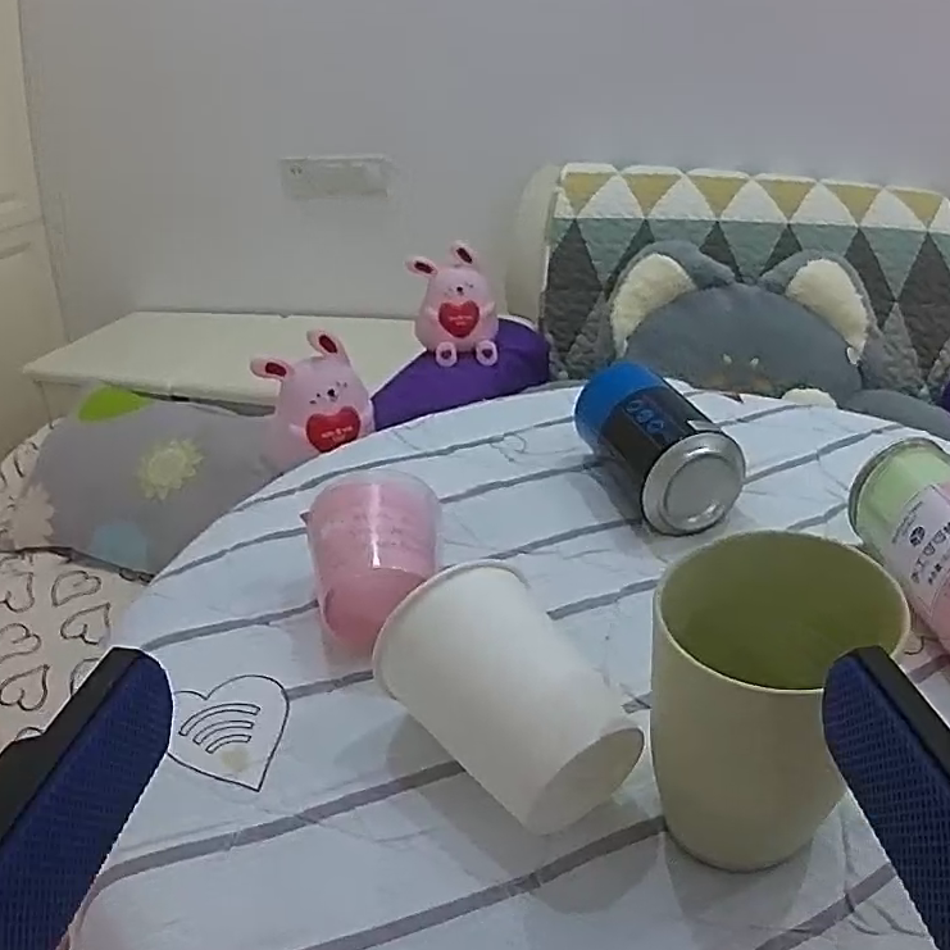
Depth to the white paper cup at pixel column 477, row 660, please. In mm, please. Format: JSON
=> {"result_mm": 266}
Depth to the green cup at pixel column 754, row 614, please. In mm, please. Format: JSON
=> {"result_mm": 254}
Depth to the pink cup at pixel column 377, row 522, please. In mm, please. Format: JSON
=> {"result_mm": 355}
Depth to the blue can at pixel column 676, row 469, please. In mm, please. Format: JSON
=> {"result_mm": 412}
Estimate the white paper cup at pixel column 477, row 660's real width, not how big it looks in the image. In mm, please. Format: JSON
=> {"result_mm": 58}
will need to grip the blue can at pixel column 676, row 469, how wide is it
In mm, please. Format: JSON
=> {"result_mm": 65}
